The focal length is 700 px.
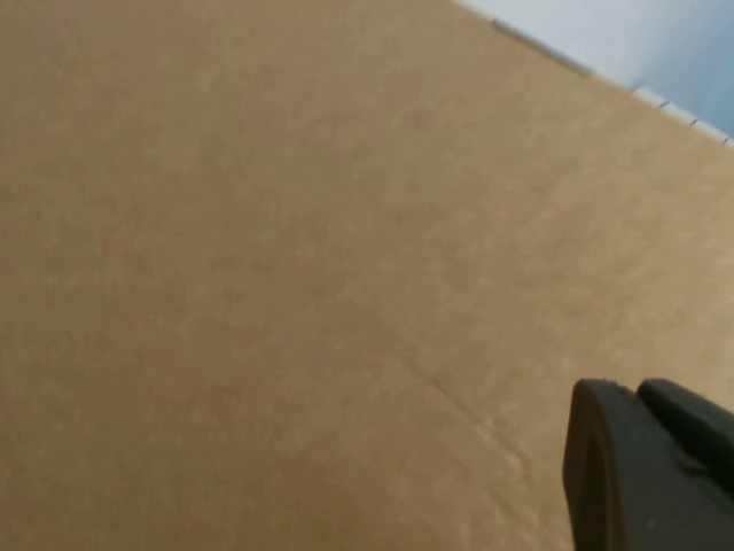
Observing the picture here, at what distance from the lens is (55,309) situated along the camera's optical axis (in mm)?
191

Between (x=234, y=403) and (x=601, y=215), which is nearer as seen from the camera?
(x=234, y=403)

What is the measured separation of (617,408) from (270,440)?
3.58 inches

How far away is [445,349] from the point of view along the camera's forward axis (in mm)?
193

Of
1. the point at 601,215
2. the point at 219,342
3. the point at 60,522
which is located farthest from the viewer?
the point at 601,215

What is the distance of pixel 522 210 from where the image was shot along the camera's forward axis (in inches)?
9.26

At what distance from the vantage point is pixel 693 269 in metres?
0.223

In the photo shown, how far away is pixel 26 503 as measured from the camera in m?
0.154

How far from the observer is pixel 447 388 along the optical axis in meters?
0.184

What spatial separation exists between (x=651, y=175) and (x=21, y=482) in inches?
8.68

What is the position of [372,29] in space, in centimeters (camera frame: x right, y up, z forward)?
(0.1, 10.9, 30.3)

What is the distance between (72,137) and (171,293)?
0.267 feet

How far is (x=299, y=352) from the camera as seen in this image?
187 mm

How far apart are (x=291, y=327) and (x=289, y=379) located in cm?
1.7

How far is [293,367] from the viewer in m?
0.184

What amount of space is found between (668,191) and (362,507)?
0.533ft

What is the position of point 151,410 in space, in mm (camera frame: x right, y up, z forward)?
(-53, -31, 172)

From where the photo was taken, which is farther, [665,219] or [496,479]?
[665,219]

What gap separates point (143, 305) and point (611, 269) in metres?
0.141

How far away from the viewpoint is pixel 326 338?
191mm

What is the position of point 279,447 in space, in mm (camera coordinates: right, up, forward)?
(-22, -40, 168)

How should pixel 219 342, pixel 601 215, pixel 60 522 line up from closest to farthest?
1. pixel 60 522
2. pixel 219 342
3. pixel 601 215

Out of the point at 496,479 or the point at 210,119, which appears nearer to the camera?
the point at 496,479
